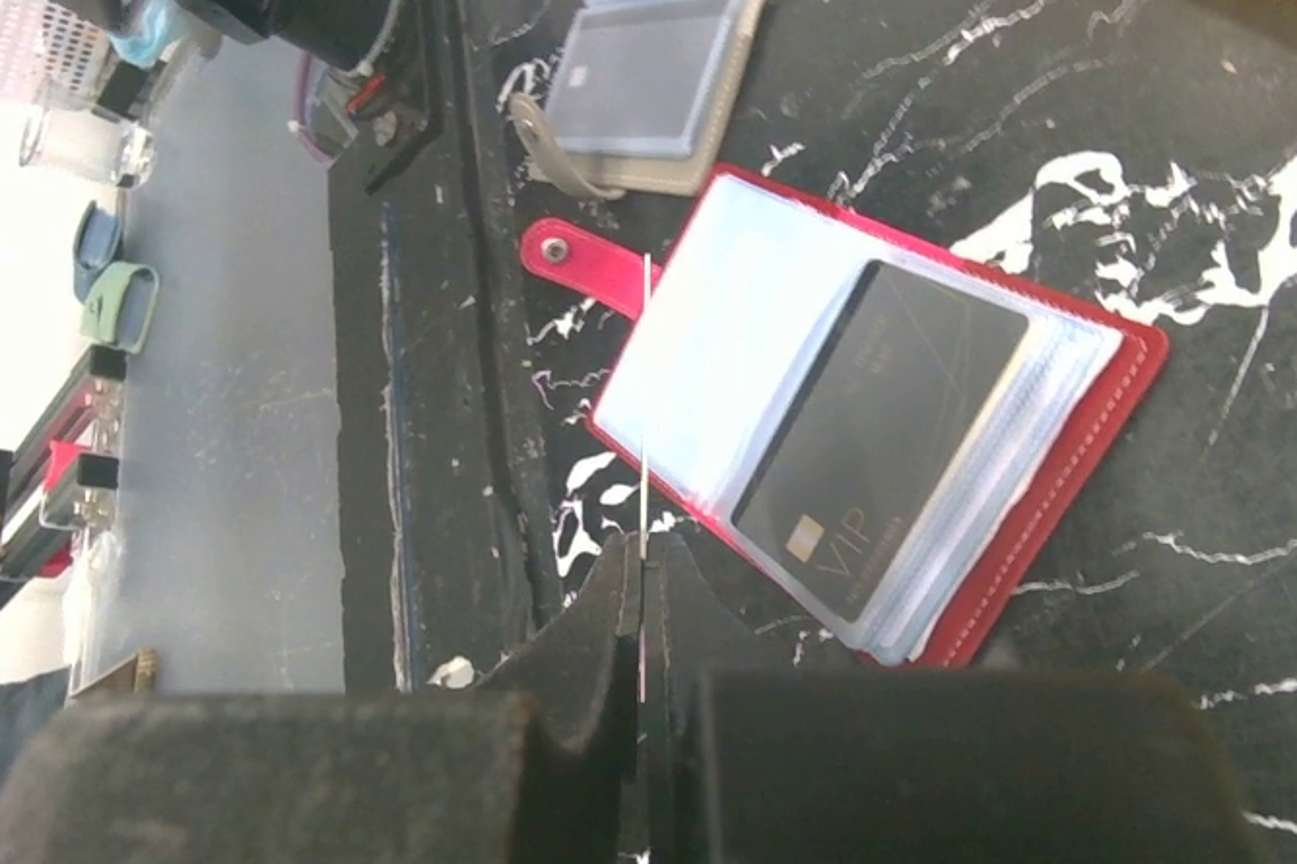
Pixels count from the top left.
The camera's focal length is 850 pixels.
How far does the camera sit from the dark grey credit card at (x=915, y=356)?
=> Around 21.4 cm
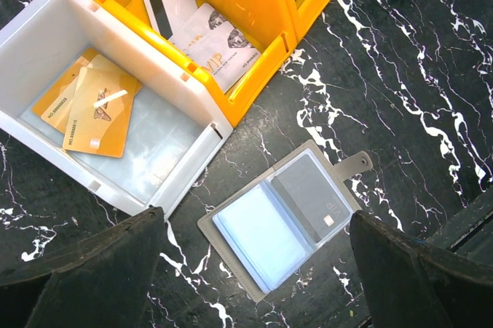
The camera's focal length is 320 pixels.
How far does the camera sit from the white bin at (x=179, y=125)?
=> Around 32.4 cm
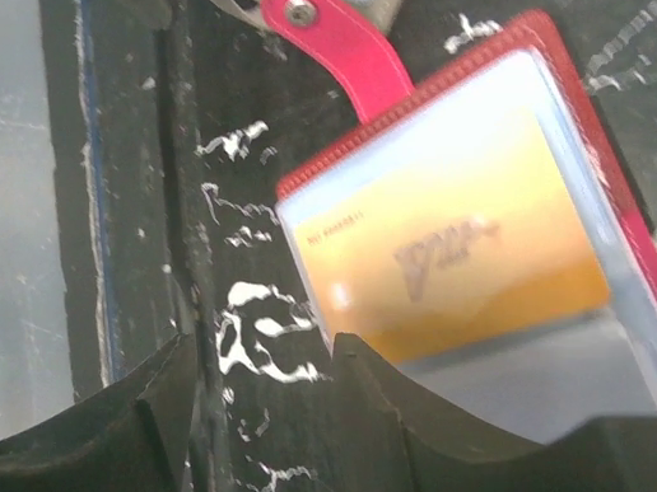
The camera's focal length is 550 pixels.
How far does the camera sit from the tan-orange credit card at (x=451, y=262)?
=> Around 15.4 cm
